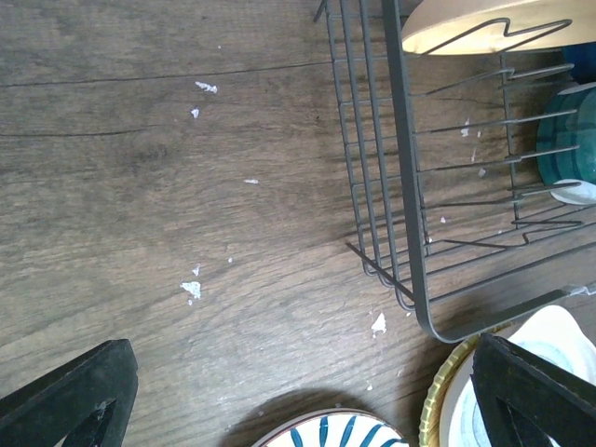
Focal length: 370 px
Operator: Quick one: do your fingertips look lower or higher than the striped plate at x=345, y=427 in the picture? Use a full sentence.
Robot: The fingertips are higher in the picture.
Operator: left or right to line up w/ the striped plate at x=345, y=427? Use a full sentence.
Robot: To grasp the striped plate at x=345, y=427, the jaws have to slide right.
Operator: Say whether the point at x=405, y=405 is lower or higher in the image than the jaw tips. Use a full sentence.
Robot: In the image, the point at x=405, y=405 appears lower than the jaw tips.
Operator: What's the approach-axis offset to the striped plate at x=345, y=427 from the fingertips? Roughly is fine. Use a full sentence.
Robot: In the pointing direction, the distance still to close between the jaws and the striped plate at x=345, y=427 is 0.13 m.
